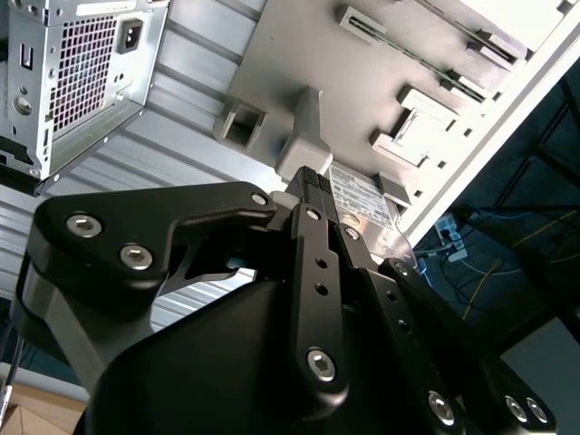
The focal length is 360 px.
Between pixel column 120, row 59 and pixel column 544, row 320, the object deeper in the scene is pixel column 544, row 320.
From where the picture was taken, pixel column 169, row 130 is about 37 centimetres away.
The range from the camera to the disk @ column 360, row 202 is 31 centimetres.
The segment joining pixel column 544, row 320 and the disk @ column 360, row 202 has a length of 179 centimetres.
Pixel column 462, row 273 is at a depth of 150 centimetres.
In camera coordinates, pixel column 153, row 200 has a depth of 9 centimetres.
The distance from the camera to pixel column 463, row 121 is 34 centimetres.
